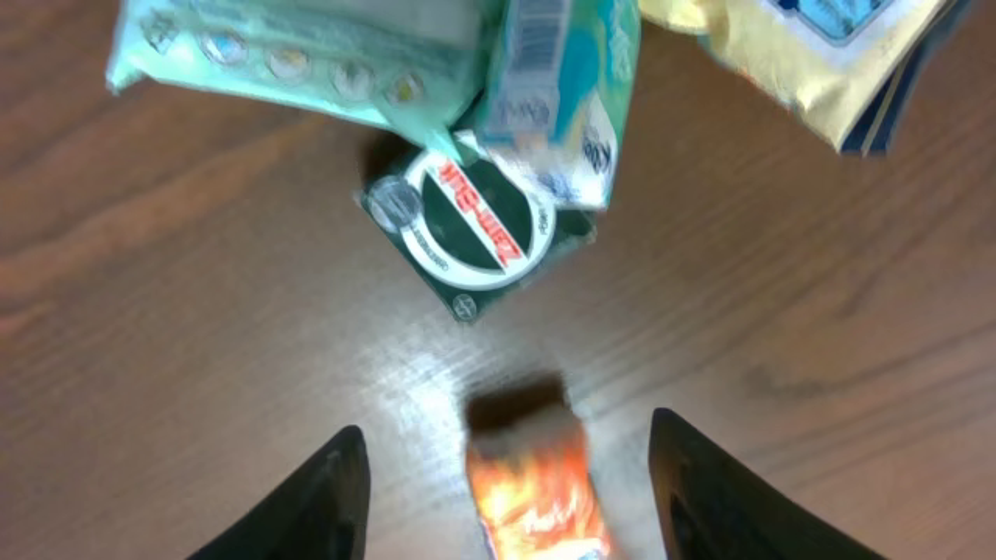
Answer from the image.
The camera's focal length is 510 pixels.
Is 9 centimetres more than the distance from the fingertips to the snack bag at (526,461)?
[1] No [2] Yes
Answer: [1]
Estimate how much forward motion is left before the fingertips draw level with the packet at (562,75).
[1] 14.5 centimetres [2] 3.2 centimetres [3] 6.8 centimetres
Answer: [3]
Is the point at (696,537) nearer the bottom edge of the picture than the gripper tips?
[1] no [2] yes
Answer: [2]
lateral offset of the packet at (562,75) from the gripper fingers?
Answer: Right by 1.8 centimetres.
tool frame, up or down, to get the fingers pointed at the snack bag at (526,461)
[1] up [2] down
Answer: [2]
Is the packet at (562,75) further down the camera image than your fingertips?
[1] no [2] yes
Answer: [1]
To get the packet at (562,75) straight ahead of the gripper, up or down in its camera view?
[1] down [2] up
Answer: [2]
